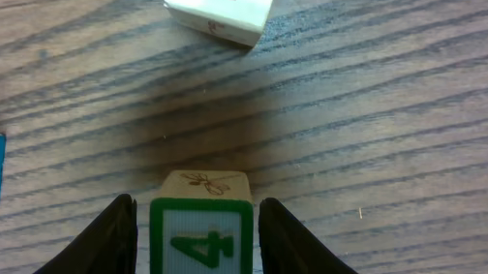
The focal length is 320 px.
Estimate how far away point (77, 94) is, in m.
0.124
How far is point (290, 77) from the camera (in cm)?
11.7
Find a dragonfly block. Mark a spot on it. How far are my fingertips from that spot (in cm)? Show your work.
Where the fingertips would meet: pixel (204, 213), depth ≈ 9.5 cm
Dragonfly block: pixel (202, 205), depth ≈ 7.6 cm
Forward = object depth − fingertip depth = 7.6 − 9.5 = -1.9 cm
Right of the fingertips ≈ 0.0 cm
Down from the fingertips ≈ -0.9 cm
Distance = √(forward² + right² + down²) = √((-1.9)² + 0.0² + (-0.9)²) = 2.1 cm
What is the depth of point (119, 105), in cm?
12.3
